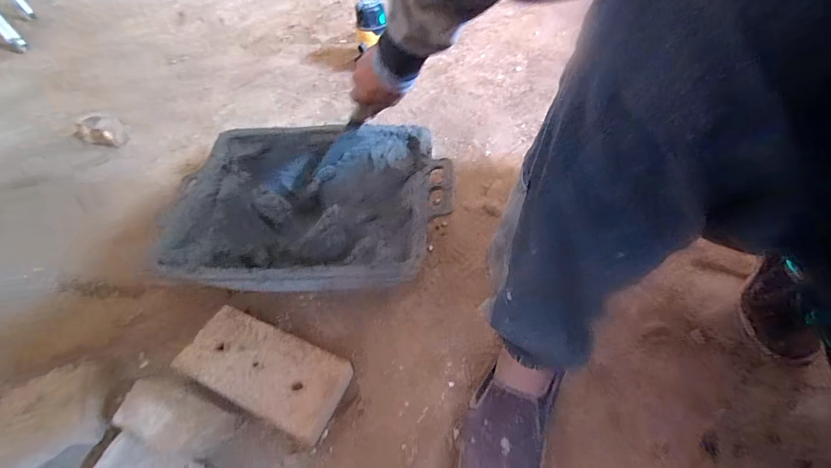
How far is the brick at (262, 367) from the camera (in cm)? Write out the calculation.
Edge pixels: (198, 331), (336, 410)
Actual size ≈ 22.7 cm
Size in the image = sqrt((336 - 198)^2 + (410 - 331)^2) = 159 px
Focal length ≈ 370 px
Distance = focal length * actual size / size in the image = 370 * 22.7 / 159 = 52.8 cm
